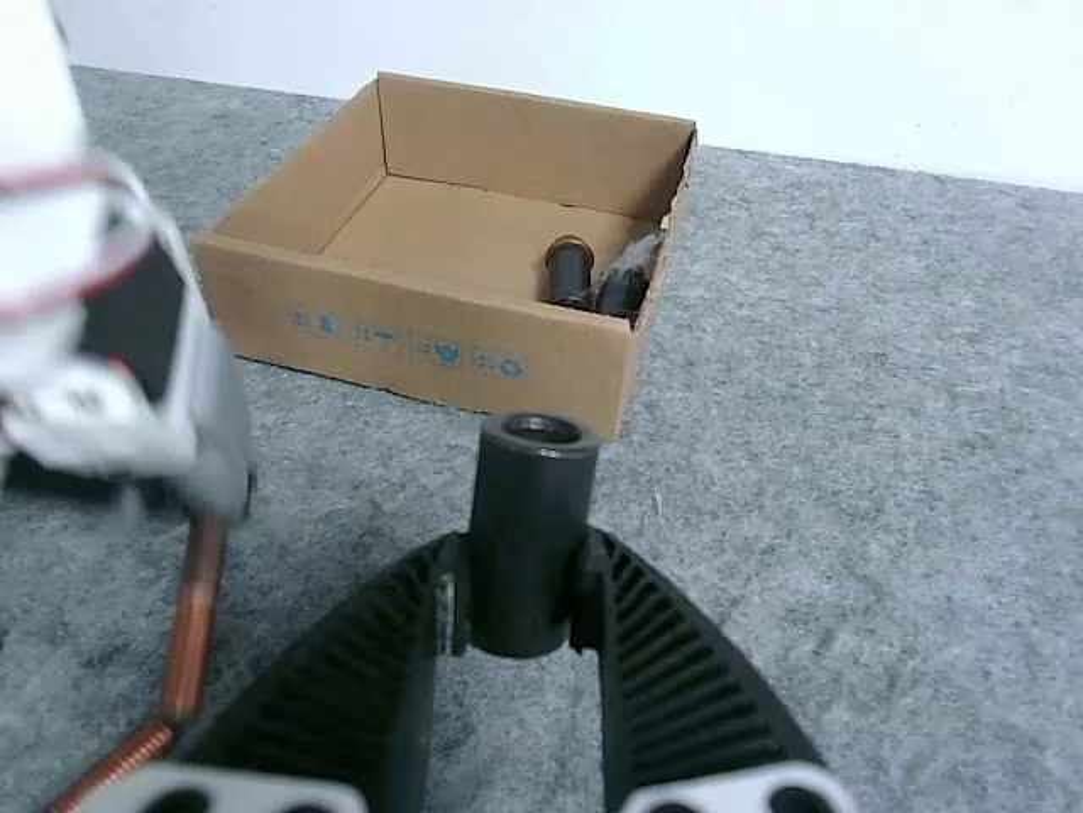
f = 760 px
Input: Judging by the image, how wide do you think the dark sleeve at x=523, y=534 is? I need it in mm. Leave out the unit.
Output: 17
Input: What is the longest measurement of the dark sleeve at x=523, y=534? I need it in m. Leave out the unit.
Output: 0.038
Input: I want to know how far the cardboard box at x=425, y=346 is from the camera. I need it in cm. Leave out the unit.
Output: 25.5
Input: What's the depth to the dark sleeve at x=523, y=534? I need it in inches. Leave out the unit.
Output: 4.2
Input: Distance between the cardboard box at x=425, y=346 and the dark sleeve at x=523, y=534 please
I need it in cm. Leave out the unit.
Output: 15.7
